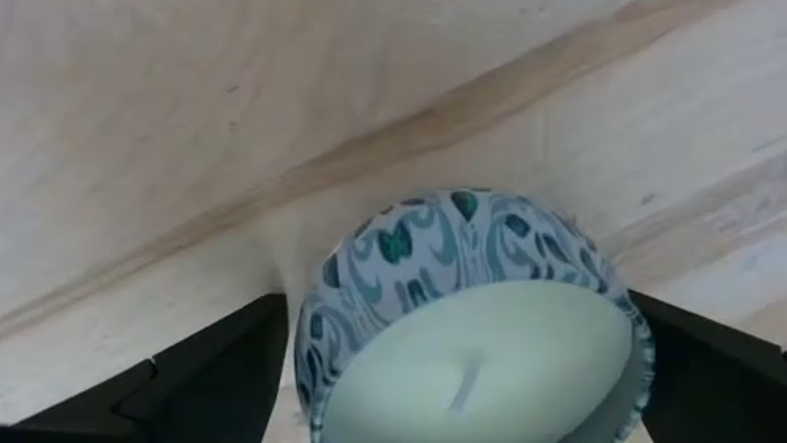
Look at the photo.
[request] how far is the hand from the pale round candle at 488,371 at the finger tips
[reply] I estimate 1.9 cm.
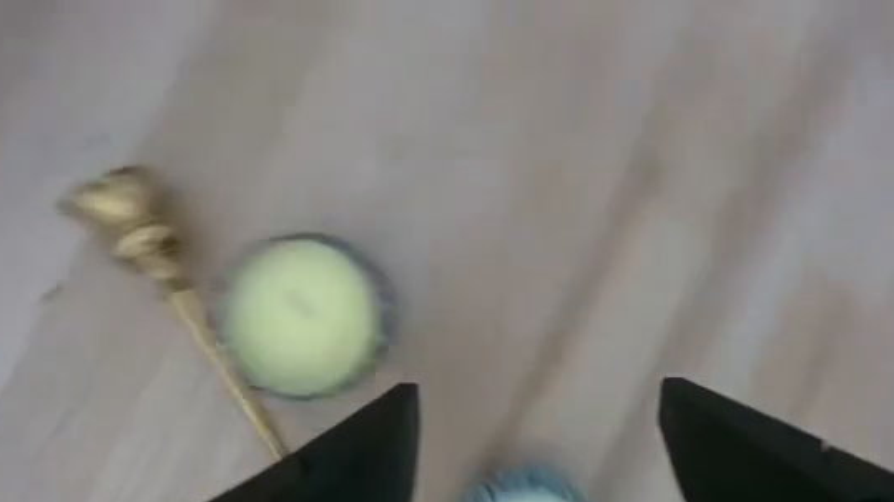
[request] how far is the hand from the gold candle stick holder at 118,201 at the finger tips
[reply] I estimate 17.1 cm.
